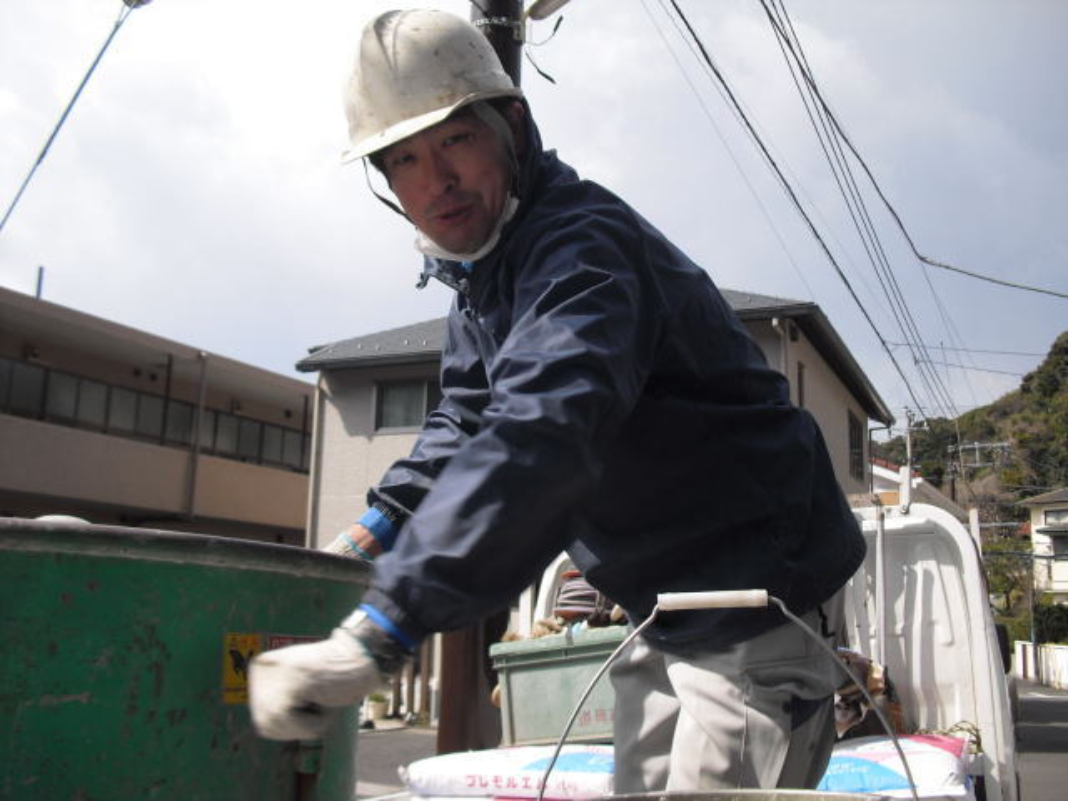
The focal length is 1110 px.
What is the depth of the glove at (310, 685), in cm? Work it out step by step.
Edges: (247, 701), (389, 643)
Physical size ≈ 15.2 cm
Apparent size = √((389 - 247)² + (701 - 643)²) = 153 px
Distance from the camera = focal length · physical size / apparent size = 1110 · 15.2 / 153 = 110.3 cm
